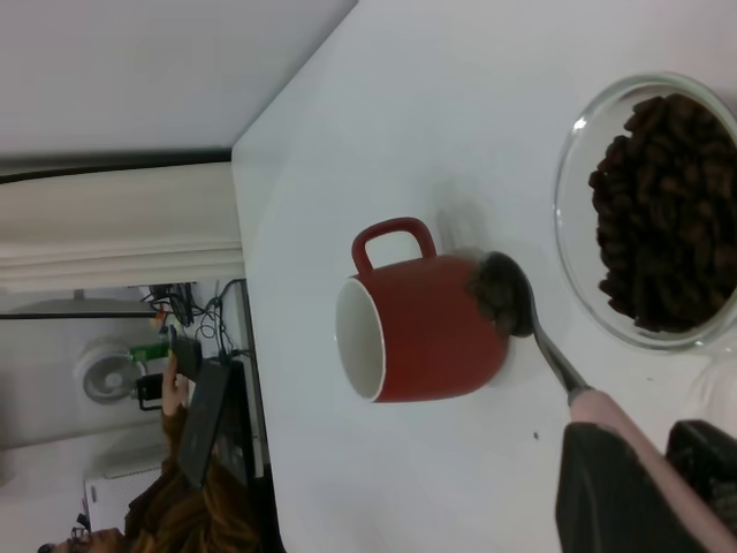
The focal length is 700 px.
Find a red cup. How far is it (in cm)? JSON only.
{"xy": [416, 339], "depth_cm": 40.3}
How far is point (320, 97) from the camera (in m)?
0.69
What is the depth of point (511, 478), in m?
0.46
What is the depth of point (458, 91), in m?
0.46
